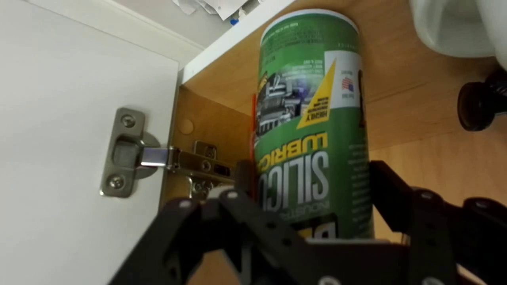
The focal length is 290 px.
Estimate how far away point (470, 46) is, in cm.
16.5
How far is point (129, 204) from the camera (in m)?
0.201
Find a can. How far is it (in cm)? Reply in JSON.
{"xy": [313, 91], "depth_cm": 14.8}
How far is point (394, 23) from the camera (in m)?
0.176
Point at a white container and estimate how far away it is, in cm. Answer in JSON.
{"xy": [456, 31], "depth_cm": 16.1}
